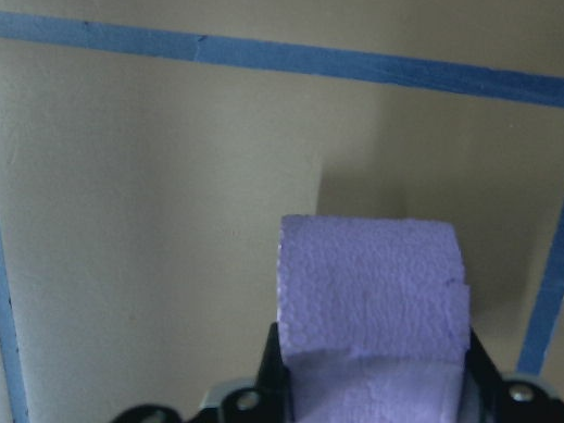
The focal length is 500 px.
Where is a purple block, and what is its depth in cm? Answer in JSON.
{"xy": [373, 291], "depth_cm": 14.6}
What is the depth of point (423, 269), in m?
0.154
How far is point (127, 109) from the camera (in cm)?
19.2
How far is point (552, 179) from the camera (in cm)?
17.6
